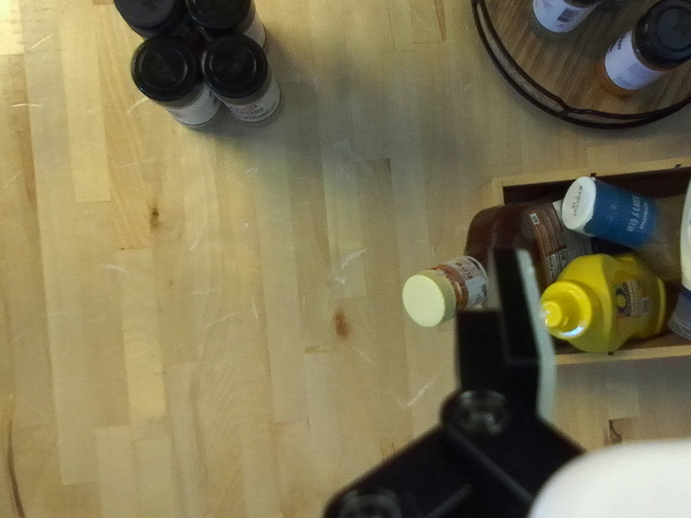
the surface at x=487, y=6 observed depth (mm) = 601
the surface at x=152, y=498 depth estimate (mm) = 625
front-most of the surface at x=610, y=319, the surface at x=10, y=41 = surface at x=610, y=319
sensor-to-surface at x=543, y=10 distance (mm) = 554
measured distance the surface at x=610, y=319 to the surface at x=152, y=498 (mm) = 391
camera range to the surface at x=115, y=359 (mm) = 626
the surface at x=250, y=341 camera range (mm) = 624
